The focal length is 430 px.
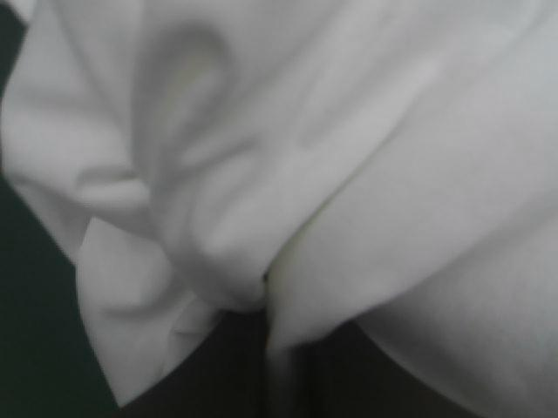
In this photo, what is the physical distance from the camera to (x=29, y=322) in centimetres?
16.8

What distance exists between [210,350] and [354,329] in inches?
1.12

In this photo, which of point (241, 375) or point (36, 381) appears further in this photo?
point (36, 381)

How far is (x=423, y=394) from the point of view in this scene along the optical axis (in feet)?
0.212

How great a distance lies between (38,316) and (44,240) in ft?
0.103

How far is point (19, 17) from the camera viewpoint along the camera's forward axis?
0.142 metres

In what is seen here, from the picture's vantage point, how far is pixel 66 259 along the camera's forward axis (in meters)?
0.157

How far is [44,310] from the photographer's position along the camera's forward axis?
164mm

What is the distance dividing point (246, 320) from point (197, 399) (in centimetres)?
2.8

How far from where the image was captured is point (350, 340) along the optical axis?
3.26 inches

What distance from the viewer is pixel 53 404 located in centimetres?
17.1

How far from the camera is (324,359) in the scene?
0.076 metres

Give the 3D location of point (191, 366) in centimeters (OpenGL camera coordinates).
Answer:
(-1.5, -3.0, -7.4)

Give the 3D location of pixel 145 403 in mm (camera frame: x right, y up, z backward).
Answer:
(-19, -31, -63)

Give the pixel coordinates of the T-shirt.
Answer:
(349, 131)

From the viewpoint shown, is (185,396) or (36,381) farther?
(36,381)
